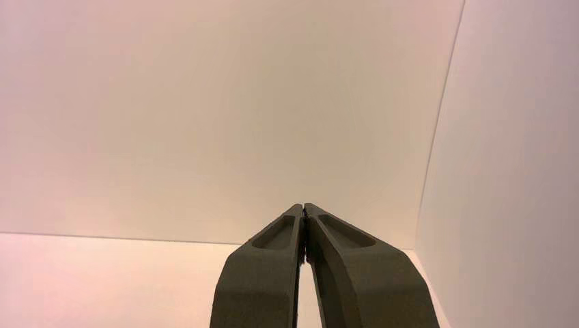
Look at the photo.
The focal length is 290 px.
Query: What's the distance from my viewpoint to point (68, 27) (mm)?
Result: about 517 mm
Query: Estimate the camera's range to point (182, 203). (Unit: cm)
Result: about 65.3 cm
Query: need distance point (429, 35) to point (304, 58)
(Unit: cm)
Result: about 22.3 cm
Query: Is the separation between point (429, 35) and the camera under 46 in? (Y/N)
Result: Y
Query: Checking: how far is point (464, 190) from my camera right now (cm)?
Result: about 49.1 cm
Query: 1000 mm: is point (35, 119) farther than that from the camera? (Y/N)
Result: N
